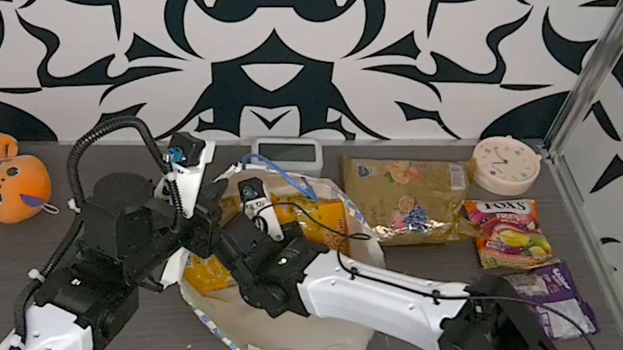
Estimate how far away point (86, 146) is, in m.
0.52
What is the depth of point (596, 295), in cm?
102.2
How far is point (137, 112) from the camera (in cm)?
122.7
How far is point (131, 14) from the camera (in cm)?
106.3
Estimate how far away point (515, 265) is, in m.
1.03
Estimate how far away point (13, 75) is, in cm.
115.2
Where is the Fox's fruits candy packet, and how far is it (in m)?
(507, 234), 1.055 m
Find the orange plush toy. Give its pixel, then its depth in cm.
(25, 186), 105.0 cm
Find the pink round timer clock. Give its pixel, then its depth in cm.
(505, 166), 116.7 cm
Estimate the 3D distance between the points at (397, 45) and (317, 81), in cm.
16.3
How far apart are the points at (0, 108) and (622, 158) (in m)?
1.17
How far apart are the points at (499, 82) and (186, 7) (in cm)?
62.4
